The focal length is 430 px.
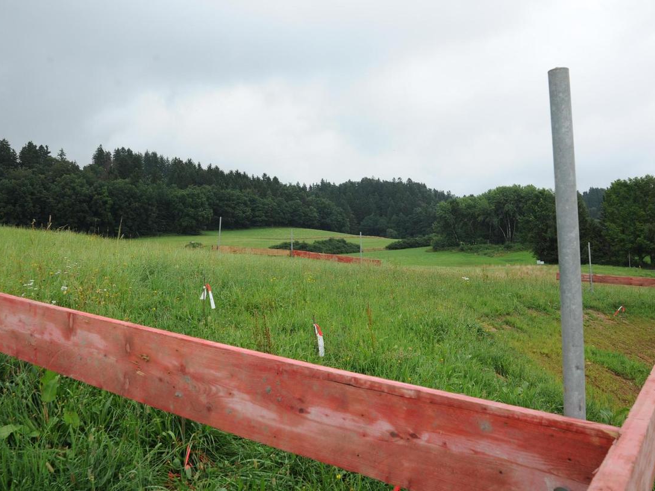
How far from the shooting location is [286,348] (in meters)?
4.32

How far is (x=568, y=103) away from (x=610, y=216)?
50867mm

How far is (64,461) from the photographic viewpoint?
87.4 inches

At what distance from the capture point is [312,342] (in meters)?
4.79

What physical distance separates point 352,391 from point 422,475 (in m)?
0.33

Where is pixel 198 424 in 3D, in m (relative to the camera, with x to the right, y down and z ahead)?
(-0.86, 1.18, 2.79)

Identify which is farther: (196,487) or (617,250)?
(617,250)

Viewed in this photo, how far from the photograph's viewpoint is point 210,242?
22.1 m

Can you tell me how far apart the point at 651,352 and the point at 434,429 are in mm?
9917

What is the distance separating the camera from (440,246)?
50.2 meters

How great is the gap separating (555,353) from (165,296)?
6292 millimetres

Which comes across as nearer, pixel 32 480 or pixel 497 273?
pixel 32 480

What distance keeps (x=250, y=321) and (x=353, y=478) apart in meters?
3.01

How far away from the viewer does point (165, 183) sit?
3722 cm

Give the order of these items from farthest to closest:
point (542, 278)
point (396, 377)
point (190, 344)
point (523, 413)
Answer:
point (542, 278)
point (396, 377)
point (190, 344)
point (523, 413)

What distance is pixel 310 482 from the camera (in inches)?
101

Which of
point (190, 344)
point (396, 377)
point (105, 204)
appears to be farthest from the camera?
point (105, 204)

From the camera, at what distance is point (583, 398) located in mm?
1802

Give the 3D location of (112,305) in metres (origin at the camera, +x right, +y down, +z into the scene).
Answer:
(-2.55, 0.71, 4.91)

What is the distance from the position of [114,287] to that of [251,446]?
3.75 metres

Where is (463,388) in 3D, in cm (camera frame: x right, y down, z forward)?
(126, 134, 420)

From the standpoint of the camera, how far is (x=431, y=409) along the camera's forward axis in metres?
1.37

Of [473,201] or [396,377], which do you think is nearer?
[396,377]
